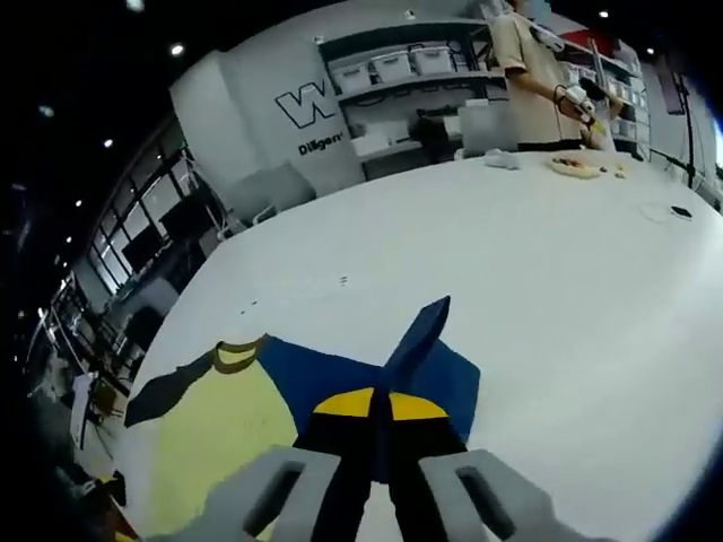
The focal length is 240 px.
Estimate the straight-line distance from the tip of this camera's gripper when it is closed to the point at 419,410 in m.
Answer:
0.040

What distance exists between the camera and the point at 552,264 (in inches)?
11.18

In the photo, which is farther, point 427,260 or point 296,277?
point 296,277

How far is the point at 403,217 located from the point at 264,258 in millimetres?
390

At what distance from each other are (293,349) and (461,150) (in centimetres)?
163.7

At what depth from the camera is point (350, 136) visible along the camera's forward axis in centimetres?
206.1

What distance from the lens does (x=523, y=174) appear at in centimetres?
55.9

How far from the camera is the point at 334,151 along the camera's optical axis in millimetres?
2165

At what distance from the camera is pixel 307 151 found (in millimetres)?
2129

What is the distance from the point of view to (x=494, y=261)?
0.332 m

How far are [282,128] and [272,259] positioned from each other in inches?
84.53

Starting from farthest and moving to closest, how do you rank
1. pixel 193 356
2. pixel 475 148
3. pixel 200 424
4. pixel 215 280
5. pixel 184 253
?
pixel 184 253 > pixel 475 148 > pixel 215 280 > pixel 193 356 > pixel 200 424

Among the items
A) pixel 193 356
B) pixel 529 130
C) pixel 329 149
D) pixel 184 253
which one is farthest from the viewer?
pixel 329 149

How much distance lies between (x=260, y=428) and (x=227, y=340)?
0.221m

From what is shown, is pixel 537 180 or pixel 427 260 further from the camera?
pixel 537 180

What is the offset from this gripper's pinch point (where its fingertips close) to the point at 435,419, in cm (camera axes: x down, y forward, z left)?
(-0.2, -4.8, -1.2)

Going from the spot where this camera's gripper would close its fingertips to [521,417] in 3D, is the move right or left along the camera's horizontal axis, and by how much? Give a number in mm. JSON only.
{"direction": "right", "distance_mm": 123}

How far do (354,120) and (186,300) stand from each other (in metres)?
2.190

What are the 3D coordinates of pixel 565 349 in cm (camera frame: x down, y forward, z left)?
(7.2, 19.1, -20.6)

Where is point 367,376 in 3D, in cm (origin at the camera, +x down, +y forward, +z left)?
(10.6, 25.4, 0.9)

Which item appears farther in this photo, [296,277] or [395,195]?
[395,195]

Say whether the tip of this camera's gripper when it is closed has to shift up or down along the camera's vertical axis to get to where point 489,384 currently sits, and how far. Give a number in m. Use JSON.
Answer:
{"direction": "down", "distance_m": 0.045}

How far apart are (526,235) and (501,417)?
0.313 meters

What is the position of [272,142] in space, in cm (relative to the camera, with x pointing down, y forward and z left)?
(-146.4, 200.4, 107.1)

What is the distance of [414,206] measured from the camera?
1.851 ft

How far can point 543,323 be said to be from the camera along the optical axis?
0.226 meters

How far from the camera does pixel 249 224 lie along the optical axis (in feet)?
6.327
